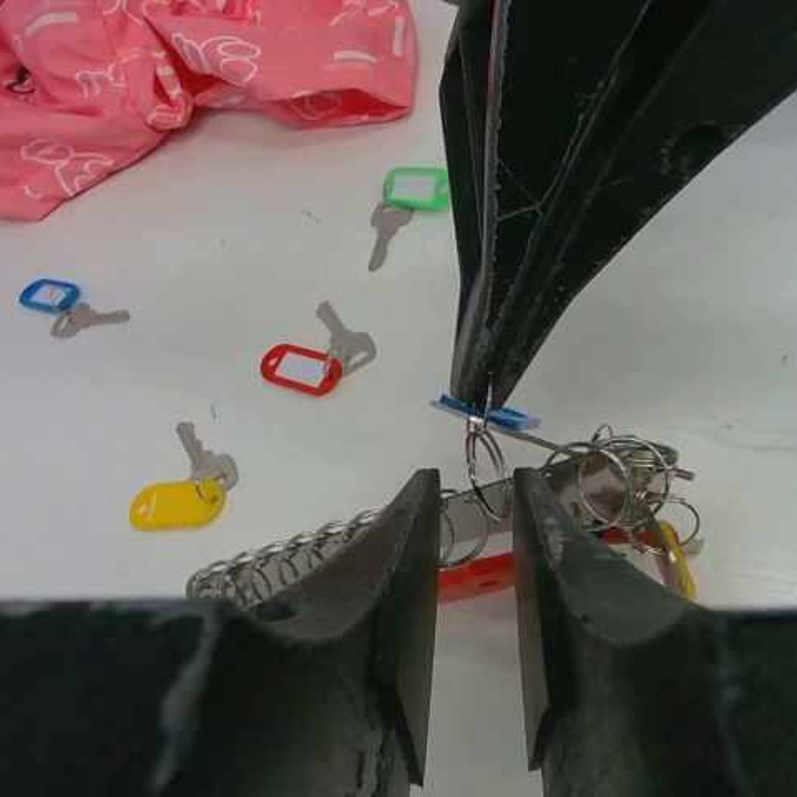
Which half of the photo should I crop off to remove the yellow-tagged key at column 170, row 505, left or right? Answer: left
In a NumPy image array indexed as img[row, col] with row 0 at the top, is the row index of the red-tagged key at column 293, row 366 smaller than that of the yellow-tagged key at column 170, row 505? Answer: yes
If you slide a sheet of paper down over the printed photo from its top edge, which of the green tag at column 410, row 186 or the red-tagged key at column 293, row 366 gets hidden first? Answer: the green tag
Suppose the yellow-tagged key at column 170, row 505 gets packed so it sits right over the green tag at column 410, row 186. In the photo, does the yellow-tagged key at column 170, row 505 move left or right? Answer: right
